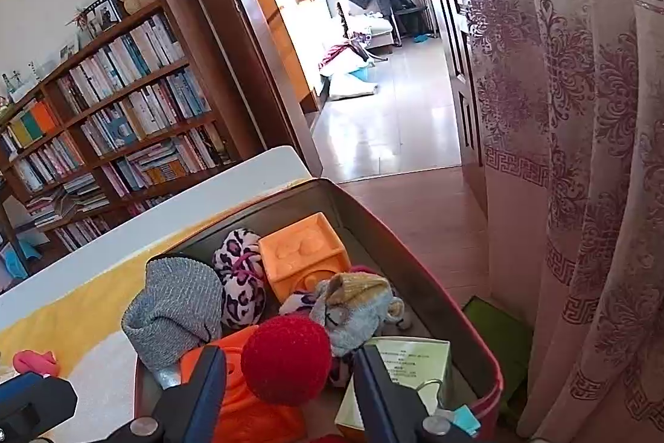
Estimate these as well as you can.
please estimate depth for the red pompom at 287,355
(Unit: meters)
approx. 0.150 m
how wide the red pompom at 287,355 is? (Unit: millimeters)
approx. 38 mm
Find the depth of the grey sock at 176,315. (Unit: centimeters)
approx. 20.4 cm
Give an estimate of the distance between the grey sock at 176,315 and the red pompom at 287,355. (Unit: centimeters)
approx. 8.4 cm
